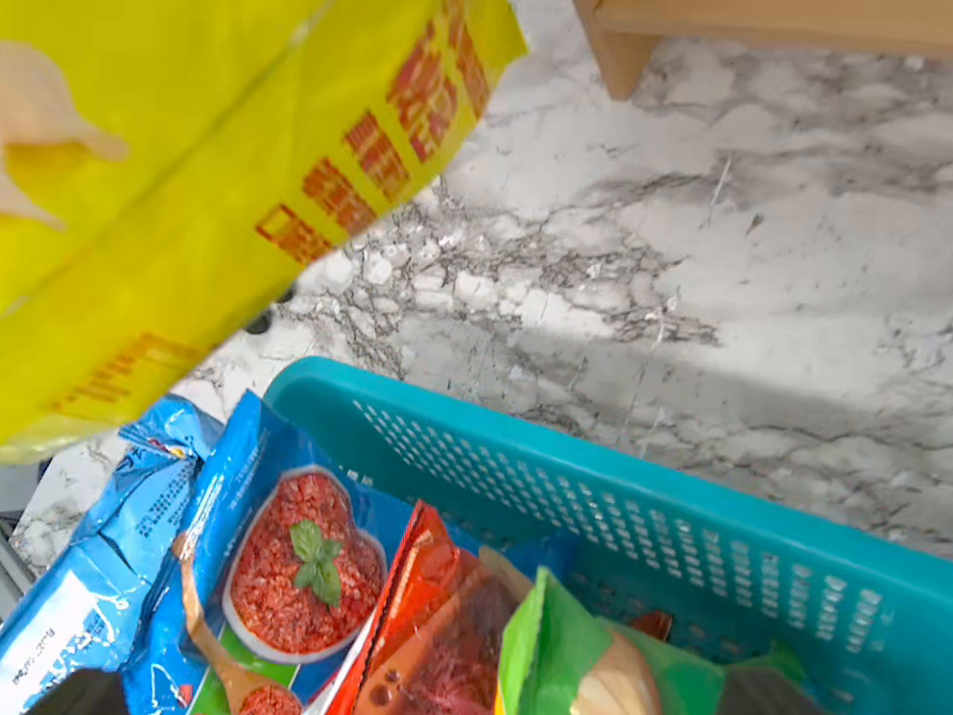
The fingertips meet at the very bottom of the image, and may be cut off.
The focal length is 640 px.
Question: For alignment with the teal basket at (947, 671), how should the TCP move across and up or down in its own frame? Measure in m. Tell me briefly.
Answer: Go 0.189 m right and 0.108 m down.

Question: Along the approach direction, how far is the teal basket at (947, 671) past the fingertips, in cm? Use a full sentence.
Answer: Along the gripper's pointing direction, the teal basket at (947, 671) lies ahead of the fingertips by 9.3 cm.

